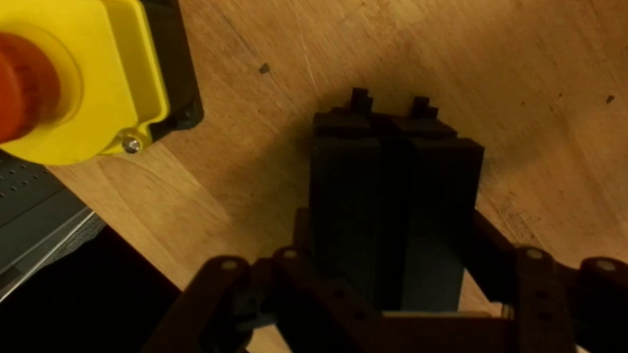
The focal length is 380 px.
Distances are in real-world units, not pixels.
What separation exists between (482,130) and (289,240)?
13.8 cm

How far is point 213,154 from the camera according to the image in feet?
0.764

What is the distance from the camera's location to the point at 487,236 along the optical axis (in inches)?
5.47

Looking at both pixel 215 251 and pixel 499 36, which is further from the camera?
pixel 215 251

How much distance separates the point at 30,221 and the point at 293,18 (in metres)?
0.621

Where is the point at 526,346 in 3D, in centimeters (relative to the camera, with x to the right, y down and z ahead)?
(4.1, 3.3, 7.4)

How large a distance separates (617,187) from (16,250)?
721 mm

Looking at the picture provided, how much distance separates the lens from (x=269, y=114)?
8.75 inches

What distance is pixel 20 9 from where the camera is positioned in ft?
0.464

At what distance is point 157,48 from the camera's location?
17.2 cm

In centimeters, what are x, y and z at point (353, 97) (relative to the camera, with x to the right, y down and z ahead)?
(2.2, -4.5, 21.5)

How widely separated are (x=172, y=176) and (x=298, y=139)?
0.276 ft

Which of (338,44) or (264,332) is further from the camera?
(264,332)

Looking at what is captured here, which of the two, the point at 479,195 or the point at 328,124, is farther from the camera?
the point at 479,195

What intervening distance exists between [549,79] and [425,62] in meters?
0.070

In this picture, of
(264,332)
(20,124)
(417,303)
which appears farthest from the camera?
(264,332)

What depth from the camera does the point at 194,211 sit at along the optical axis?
0.248m

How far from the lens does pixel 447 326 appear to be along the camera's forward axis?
0.299ft

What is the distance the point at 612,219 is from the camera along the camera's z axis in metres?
0.237

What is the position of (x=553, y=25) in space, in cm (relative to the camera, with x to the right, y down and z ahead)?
(12.6, -7.9, 19.8)

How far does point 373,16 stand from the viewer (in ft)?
0.658

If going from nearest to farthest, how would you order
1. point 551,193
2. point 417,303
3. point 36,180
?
1. point 417,303
2. point 551,193
3. point 36,180

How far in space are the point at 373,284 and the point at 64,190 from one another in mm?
722
